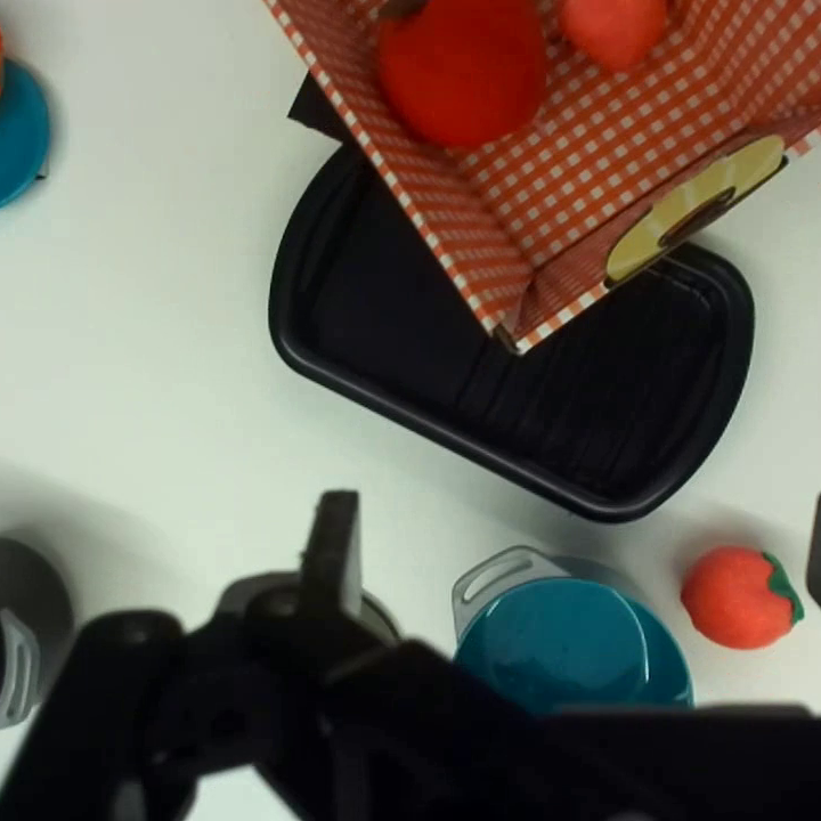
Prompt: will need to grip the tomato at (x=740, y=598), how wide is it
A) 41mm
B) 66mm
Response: A)

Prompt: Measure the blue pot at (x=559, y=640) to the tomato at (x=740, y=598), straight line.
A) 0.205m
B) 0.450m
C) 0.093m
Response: C)

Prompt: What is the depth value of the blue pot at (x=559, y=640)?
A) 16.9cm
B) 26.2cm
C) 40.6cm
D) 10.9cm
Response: C)

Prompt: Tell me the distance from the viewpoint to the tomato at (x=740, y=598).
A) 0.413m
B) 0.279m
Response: A)

